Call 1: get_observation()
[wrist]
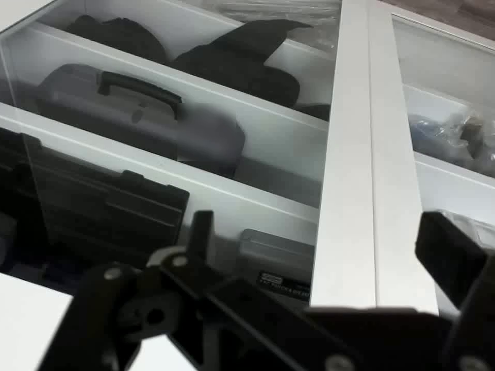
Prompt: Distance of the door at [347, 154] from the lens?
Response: 505 millimetres

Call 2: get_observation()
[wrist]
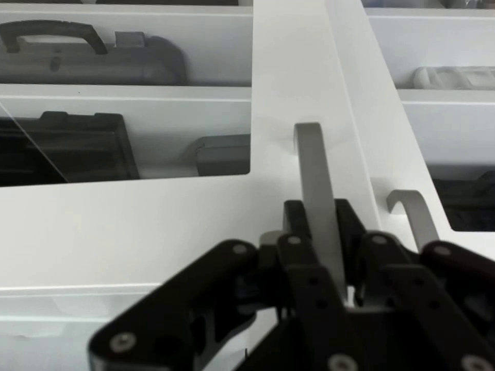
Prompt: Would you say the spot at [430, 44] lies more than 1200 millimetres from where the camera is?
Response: No

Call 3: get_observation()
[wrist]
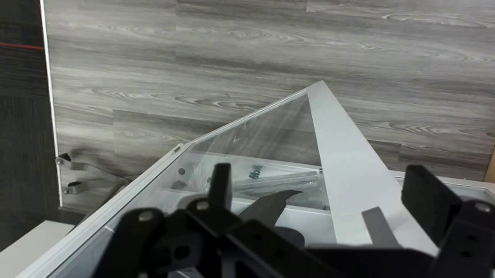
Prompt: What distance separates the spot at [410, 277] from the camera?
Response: 83 millimetres

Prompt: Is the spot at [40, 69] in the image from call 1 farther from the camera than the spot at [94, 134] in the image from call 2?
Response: Yes

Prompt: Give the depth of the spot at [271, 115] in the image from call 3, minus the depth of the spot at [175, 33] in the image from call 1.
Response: 509 millimetres

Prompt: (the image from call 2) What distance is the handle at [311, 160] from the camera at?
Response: 174 millimetres

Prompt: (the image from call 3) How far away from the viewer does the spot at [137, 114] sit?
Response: 1464 millimetres

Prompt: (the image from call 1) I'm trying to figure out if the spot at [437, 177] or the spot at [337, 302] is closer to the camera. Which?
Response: The spot at [337, 302]

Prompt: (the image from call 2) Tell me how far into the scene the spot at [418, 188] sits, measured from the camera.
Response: 276 millimetres

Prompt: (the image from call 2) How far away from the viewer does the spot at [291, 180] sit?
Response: 195 millimetres

